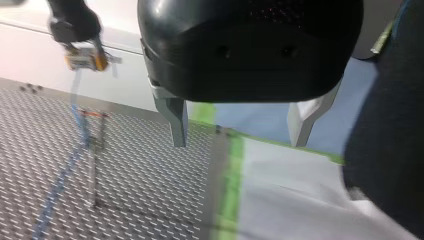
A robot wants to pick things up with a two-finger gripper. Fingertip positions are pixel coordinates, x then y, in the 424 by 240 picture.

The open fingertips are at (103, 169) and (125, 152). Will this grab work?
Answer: No

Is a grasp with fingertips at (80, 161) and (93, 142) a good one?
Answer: Yes

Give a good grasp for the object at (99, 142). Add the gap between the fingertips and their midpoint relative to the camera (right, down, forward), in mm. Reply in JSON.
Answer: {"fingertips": [[67, 155], [117, 151]], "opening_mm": 72, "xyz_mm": [-187, 37, 468]}

